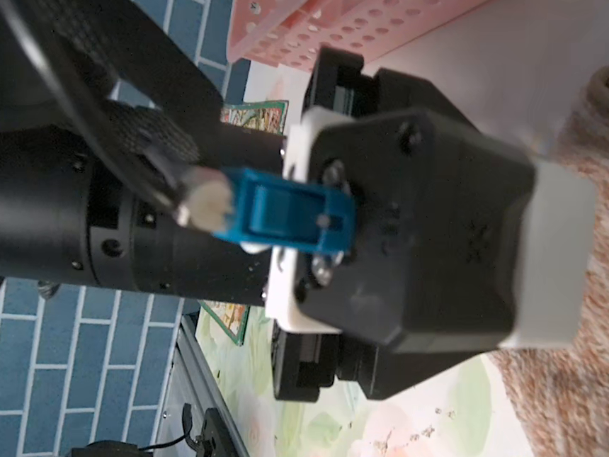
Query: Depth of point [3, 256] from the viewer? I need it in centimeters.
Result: 15.2
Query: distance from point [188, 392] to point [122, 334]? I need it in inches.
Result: 5.3
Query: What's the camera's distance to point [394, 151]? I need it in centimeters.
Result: 6.5
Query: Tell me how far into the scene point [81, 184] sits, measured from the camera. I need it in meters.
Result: 0.142
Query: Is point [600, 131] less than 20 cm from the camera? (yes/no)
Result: Yes
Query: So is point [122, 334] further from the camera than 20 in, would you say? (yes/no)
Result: Yes
